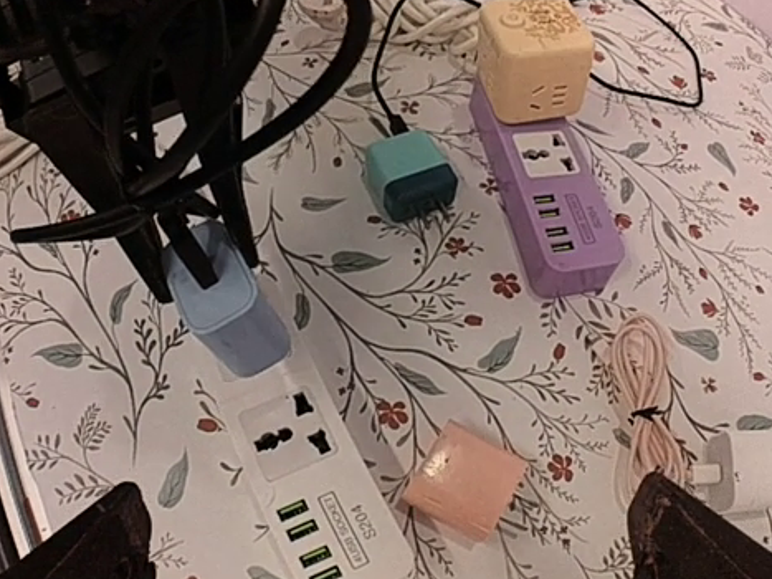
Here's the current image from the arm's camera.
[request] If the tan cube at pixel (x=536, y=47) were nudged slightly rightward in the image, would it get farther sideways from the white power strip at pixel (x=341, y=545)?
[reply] yes
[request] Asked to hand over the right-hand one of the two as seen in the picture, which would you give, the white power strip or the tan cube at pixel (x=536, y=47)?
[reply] the tan cube
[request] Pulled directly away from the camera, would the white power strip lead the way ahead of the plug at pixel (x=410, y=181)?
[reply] no
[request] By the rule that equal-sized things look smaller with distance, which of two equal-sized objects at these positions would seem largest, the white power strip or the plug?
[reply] the white power strip
